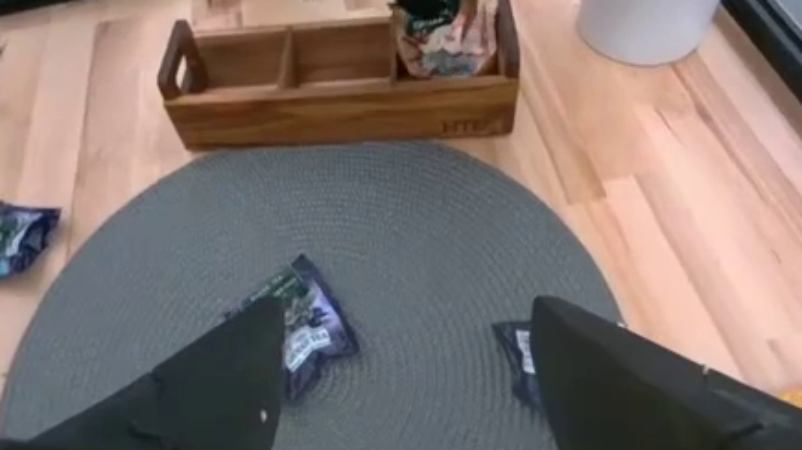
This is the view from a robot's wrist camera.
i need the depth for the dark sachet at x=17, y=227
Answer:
~0.424 m.
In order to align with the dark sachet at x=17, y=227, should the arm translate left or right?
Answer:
Left.
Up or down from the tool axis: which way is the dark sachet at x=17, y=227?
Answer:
Down.
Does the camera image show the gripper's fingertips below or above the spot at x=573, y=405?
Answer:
Above.
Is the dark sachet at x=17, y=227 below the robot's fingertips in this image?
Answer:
No.
